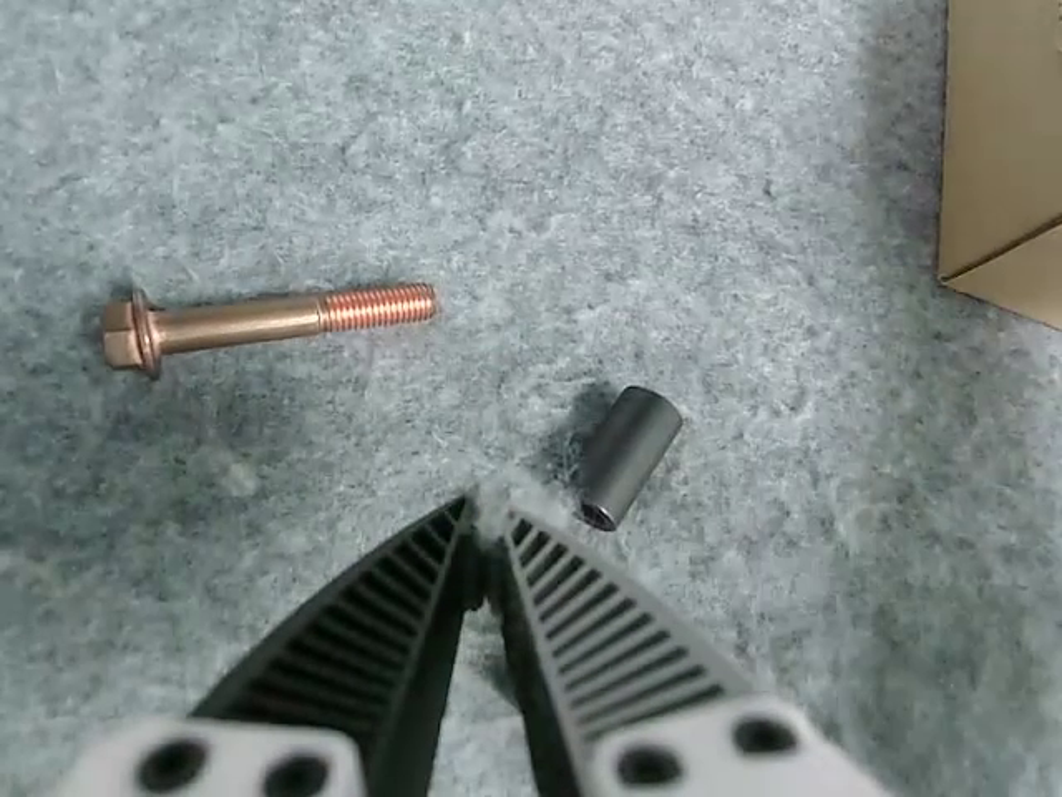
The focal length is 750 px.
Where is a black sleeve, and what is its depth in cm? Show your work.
Position in the image: (629, 457)
Opposite edges: (581, 517), (659, 394)
Size in the image = sqrt((659 - 581)^2 + (517 - 394)^2) = 146 px
True size: about 3.7 cm
Distance from the camera = focal length * true size / size in the image = 750 * 3.7 / 146 = 19.0 cm
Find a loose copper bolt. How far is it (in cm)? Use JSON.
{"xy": [267, 321], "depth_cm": 17.4}
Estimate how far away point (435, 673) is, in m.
0.102
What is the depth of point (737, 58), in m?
0.249
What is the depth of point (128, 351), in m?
0.163
